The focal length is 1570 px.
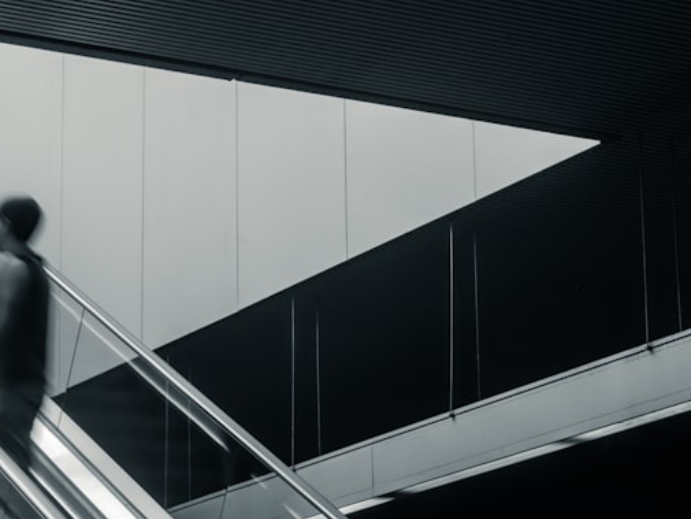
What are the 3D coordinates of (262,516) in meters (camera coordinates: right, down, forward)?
(-0.41, 1.27, 7.80)

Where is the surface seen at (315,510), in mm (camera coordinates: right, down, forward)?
(-145, 1211, 7623)

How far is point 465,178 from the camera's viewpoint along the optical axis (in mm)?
11811

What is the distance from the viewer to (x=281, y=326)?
1534cm

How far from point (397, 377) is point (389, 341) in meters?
1.07

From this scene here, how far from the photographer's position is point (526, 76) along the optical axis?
9410 millimetres

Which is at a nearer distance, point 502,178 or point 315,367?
point 502,178

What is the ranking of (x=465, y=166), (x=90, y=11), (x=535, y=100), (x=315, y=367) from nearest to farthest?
(x=90, y=11)
(x=535, y=100)
(x=465, y=166)
(x=315, y=367)

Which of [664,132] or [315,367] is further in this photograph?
[315,367]

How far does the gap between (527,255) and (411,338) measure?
2.68m

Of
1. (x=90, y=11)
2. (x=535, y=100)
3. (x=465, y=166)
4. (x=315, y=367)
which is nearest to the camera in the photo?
(x=90, y=11)

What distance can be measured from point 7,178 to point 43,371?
871 centimetres

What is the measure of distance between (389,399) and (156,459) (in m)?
8.86

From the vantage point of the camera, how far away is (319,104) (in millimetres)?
13342

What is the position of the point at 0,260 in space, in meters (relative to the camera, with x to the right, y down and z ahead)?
(-2.22, 0.01, 10.14)

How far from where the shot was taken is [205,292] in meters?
14.8

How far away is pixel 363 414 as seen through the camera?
59.0 feet

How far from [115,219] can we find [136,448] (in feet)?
24.2

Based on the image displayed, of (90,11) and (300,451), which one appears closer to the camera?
(90,11)

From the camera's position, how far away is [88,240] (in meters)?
16.5

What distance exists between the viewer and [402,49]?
892 centimetres

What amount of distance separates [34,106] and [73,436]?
8.89m

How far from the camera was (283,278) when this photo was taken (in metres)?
13.7
